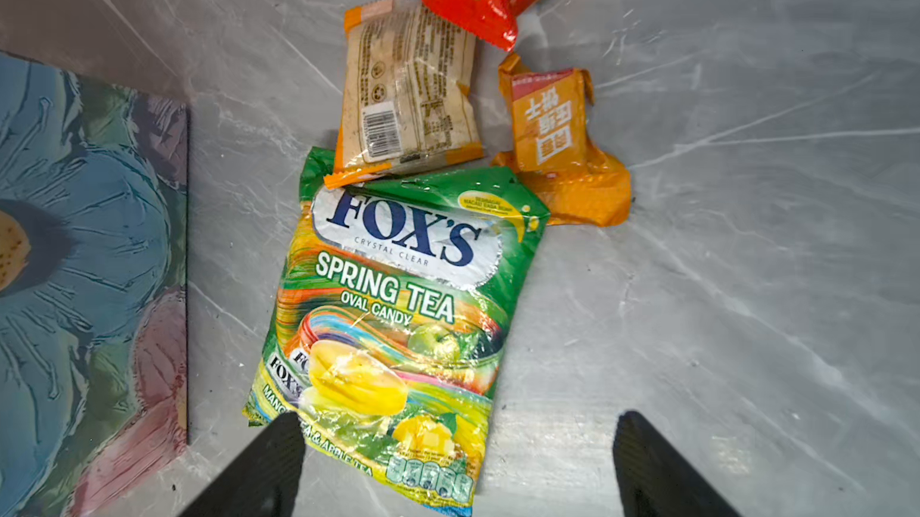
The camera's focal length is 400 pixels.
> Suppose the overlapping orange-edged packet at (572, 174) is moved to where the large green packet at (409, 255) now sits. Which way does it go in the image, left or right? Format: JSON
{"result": "left"}
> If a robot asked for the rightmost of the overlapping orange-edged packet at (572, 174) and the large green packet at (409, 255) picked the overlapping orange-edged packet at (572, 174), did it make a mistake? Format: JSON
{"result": "no"}
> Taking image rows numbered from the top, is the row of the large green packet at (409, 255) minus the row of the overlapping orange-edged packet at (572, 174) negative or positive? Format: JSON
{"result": "positive"}
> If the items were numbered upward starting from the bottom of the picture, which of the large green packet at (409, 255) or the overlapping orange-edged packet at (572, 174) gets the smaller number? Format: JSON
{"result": "the large green packet"}
